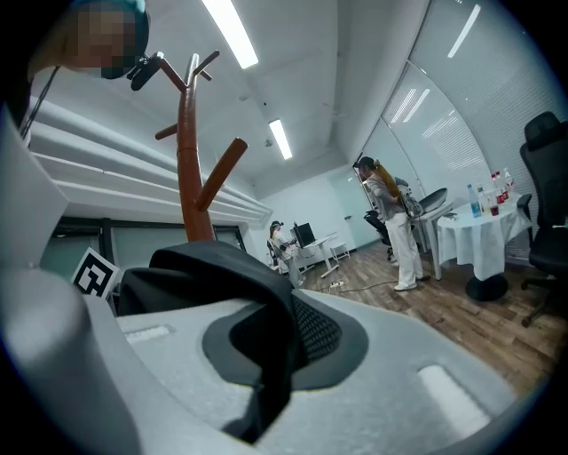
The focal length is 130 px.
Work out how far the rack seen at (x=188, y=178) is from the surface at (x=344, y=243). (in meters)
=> Roughly 3.88 metres
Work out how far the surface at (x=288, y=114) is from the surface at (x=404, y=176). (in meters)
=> Roughly 2.60 metres
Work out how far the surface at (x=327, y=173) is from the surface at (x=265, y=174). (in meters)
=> Roughly 2.04 metres
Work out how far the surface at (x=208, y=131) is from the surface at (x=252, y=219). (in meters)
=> Roughly 2.32 metres
